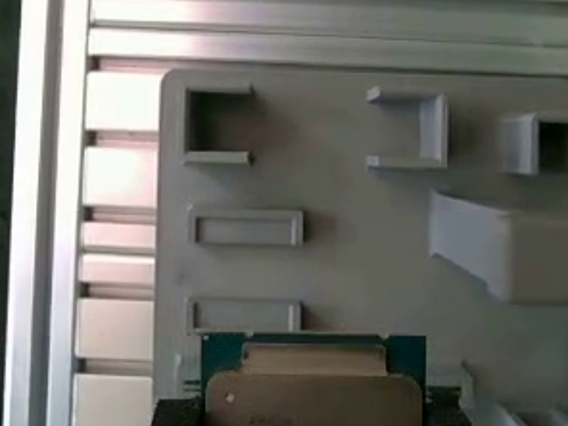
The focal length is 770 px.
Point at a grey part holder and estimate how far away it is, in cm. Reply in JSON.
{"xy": [522, 254], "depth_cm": 25.5}
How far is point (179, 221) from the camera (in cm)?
39.5
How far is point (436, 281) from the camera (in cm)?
39.5
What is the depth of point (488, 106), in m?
0.397
